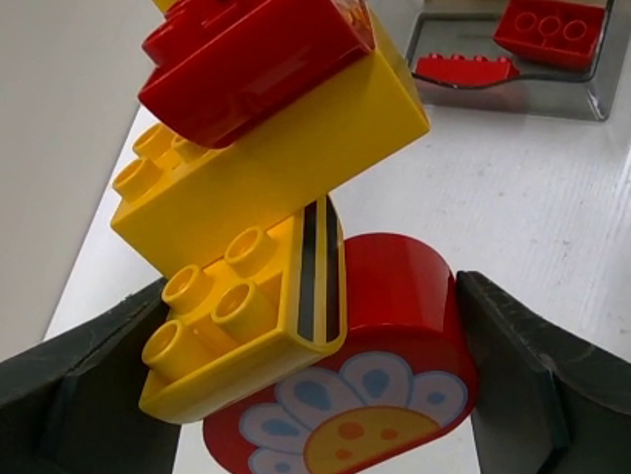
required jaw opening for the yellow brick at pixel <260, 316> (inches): 1.5
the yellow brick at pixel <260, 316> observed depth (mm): 95
